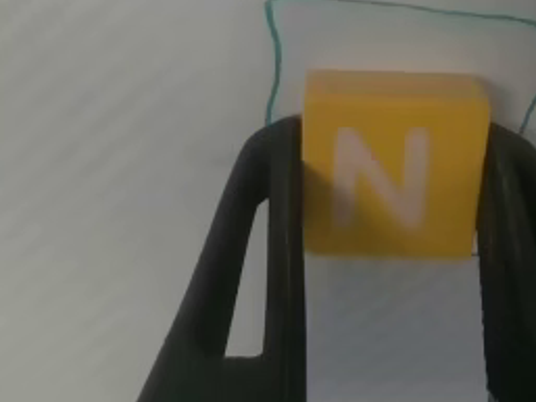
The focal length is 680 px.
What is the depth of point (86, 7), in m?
0.114
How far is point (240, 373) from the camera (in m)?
0.075
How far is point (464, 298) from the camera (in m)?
0.140
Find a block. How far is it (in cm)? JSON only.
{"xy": [395, 126], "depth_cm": 10.7}
